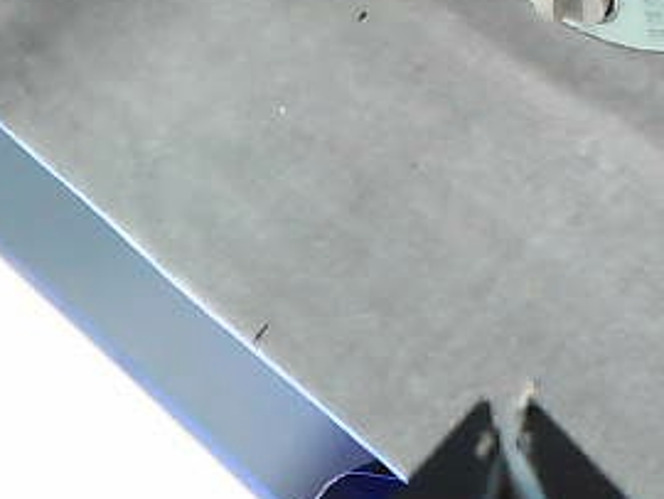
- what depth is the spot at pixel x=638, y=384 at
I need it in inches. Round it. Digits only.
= 17
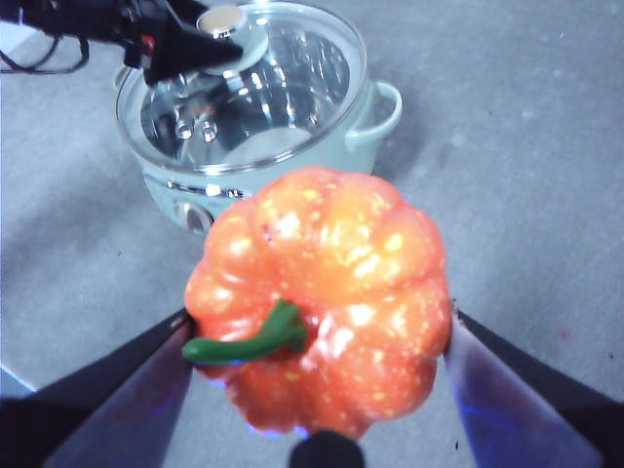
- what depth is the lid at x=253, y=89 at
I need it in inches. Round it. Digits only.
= 21
